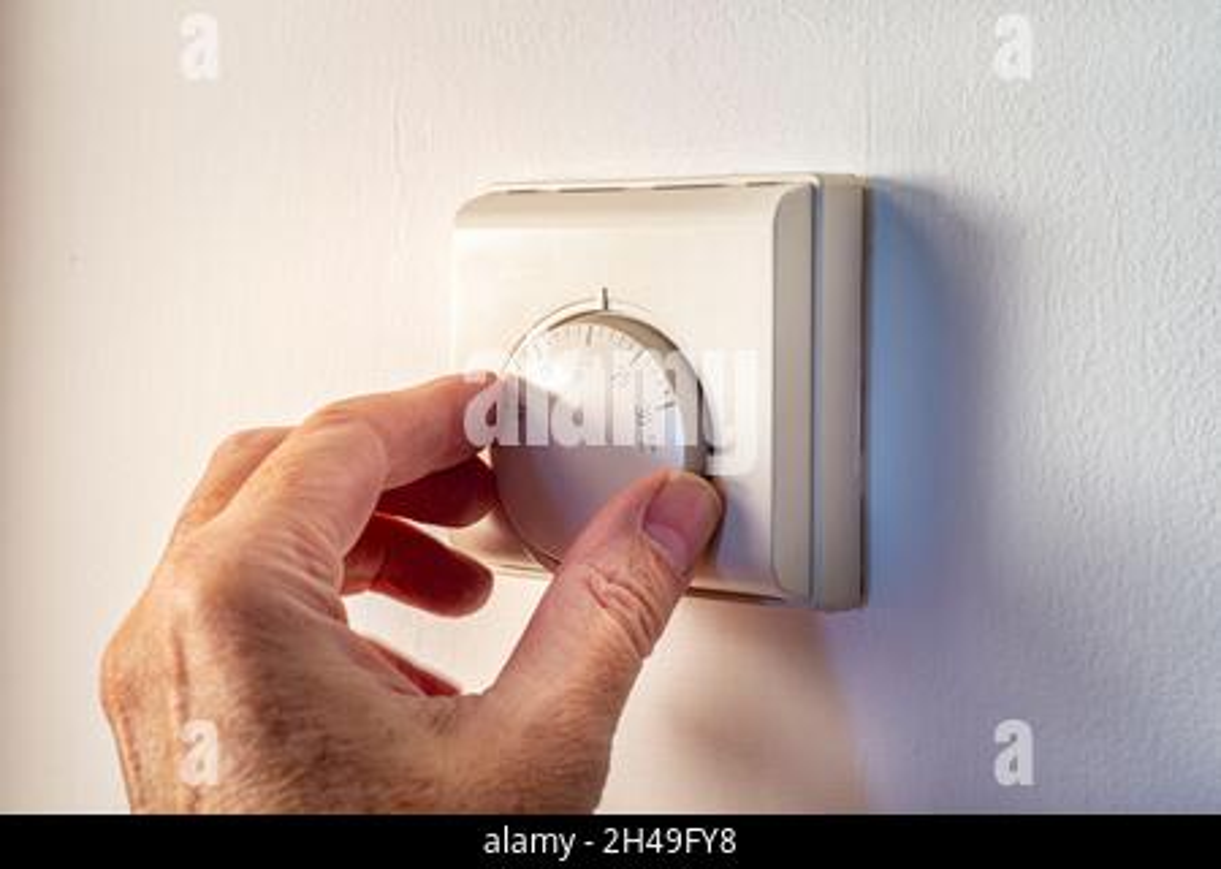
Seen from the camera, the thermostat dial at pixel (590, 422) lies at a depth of 46 centimeters.
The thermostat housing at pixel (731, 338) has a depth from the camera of 45 centimeters.
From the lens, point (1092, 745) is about 44 centimeters away.
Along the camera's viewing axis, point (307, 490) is 45 centimeters out.
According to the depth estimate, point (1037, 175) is 44 centimeters from the camera.
